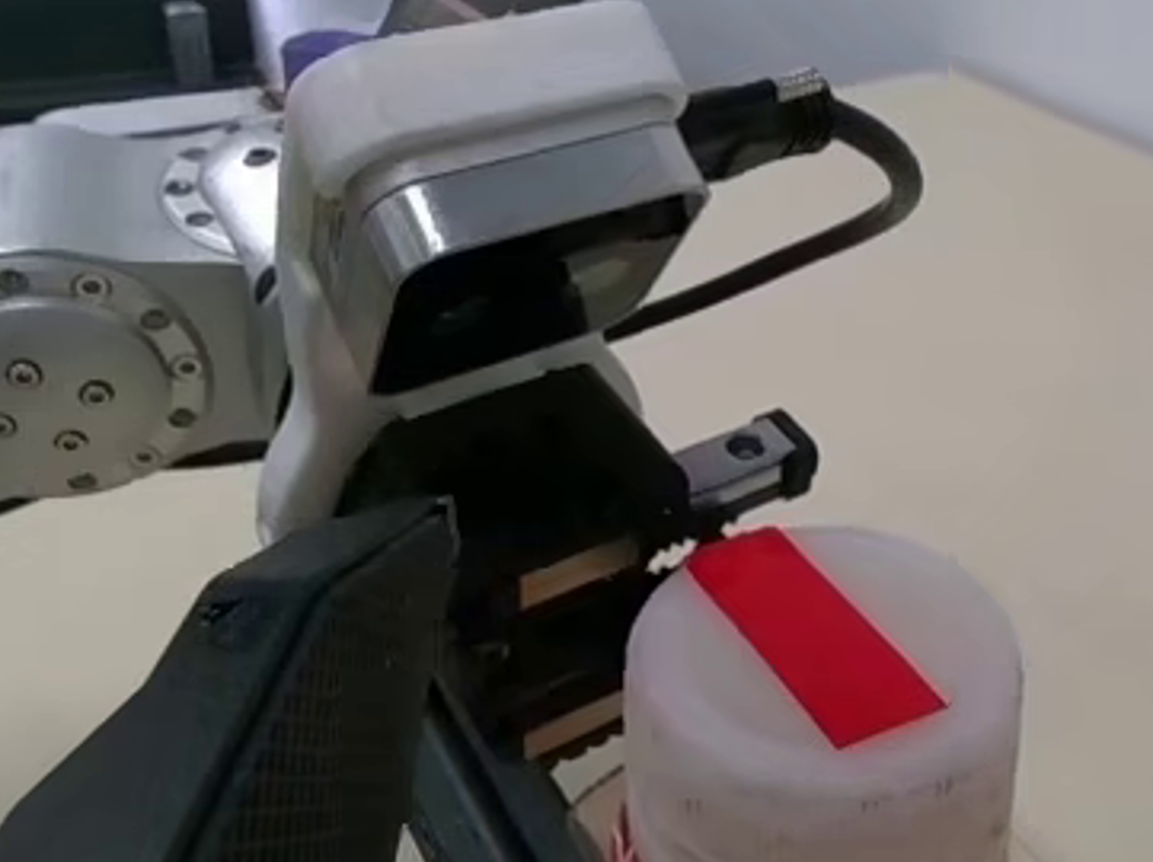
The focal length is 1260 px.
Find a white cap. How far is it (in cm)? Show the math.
Pixel: (822, 732)
Edge pixels: (627, 747), (1017, 747)
Apparent size = 1017 - 627 = 390 px
Real size: about 3.7 cm
Distance = focal length * real size / apparent size = 1260 * 3.7 / 390 = 12.0 cm
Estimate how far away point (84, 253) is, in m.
0.213
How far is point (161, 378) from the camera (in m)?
0.226
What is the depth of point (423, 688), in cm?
9.4
